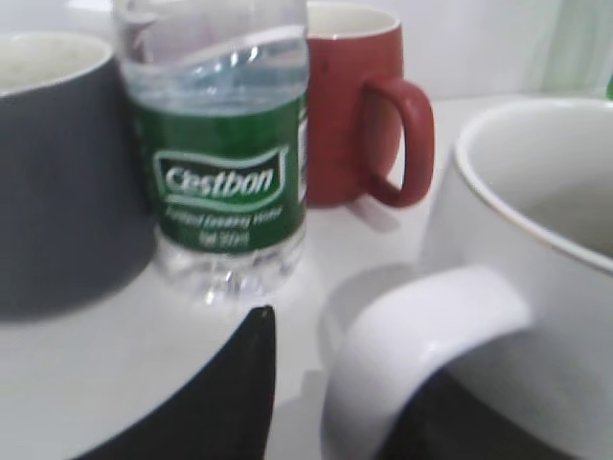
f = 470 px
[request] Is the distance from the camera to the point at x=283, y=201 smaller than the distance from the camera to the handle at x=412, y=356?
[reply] No.
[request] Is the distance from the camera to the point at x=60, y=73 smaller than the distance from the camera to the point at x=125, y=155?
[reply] No.
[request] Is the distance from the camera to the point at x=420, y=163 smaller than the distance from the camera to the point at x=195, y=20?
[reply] No.
